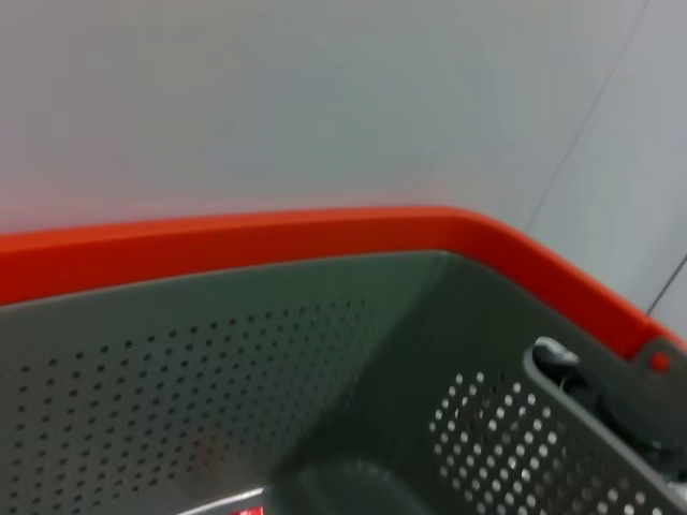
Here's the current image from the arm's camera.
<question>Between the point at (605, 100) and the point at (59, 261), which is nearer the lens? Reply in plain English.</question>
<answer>The nearer to the camera, of the point at (59, 261) and the point at (605, 100), is the point at (59, 261).</answer>
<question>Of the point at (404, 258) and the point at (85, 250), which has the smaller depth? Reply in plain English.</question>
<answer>Between the point at (404, 258) and the point at (85, 250), the lens is nearest to the point at (85, 250).</answer>
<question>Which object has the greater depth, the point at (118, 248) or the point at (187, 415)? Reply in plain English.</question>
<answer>Between the point at (118, 248) and the point at (187, 415), the one lying at greater depth is the point at (187, 415).</answer>
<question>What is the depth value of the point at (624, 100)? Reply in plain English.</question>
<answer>The point at (624, 100) sits 42.3 cm from the camera.</answer>
